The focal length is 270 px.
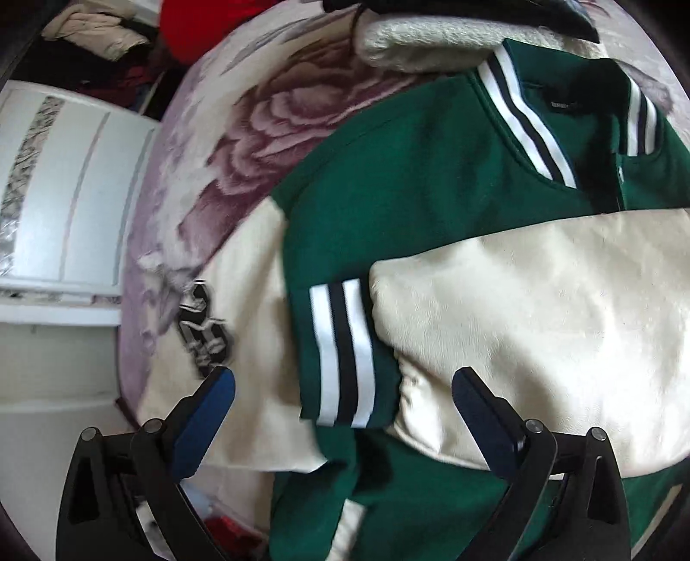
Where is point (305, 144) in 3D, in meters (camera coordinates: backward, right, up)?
(-0.285, -0.041, 0.180)

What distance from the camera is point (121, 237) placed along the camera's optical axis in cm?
85.3

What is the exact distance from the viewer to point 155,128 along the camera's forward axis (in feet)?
2.860

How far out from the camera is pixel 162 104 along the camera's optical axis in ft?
3.188

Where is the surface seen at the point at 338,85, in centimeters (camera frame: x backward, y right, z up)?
(-27.4, -0.2, 27.6)

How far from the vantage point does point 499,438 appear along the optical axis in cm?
6.5

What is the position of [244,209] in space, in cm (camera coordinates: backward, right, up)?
(-32.0, -12.5, 11.0)

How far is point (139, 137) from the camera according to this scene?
0.815 metres

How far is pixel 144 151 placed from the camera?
2.813 ft

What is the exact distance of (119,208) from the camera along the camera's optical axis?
2.679ft

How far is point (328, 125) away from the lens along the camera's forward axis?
27.5cm

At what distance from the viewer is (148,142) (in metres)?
0.862
